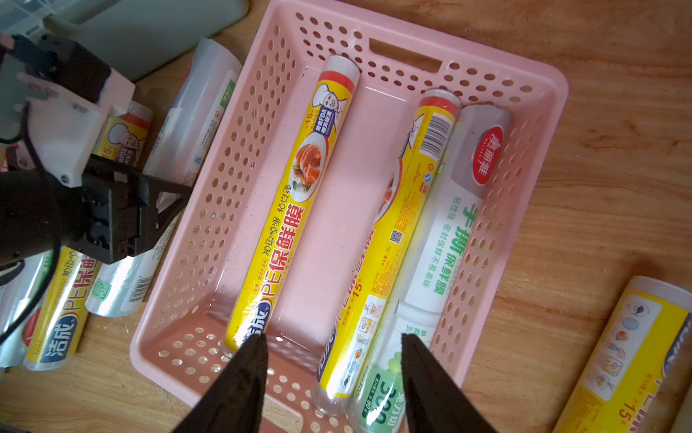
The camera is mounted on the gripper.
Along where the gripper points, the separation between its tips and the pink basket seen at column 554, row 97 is 139 millimeters.
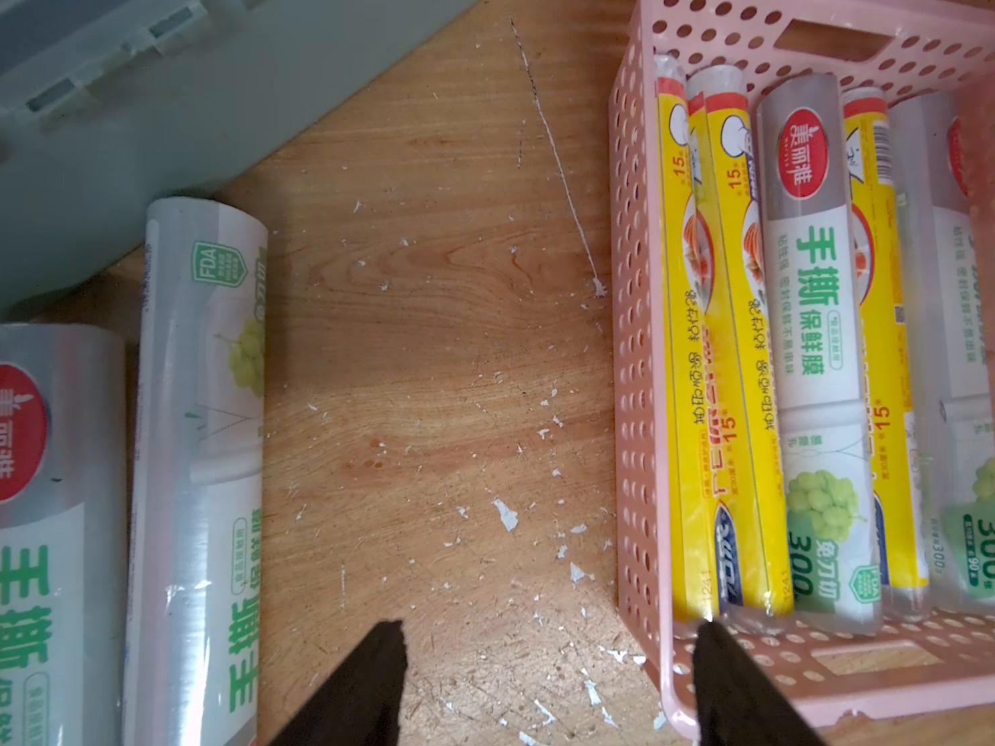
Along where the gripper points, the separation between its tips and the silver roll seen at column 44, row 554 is 73 millimeters.
